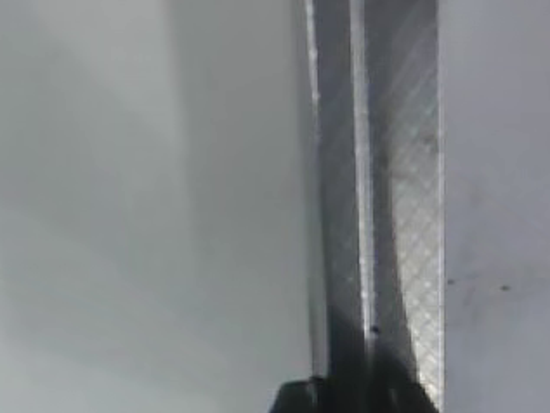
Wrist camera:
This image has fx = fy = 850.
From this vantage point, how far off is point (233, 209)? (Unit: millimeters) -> 144 mm, roughly.
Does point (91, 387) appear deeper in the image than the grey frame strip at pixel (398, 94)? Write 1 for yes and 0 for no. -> 1
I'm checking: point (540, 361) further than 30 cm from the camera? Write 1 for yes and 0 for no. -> 0
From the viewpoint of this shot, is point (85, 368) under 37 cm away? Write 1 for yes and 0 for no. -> 1
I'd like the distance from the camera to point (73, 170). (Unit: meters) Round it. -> The camera is 0.14 m from point (73, 170).
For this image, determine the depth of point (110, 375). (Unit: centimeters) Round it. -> Around 16 cm.
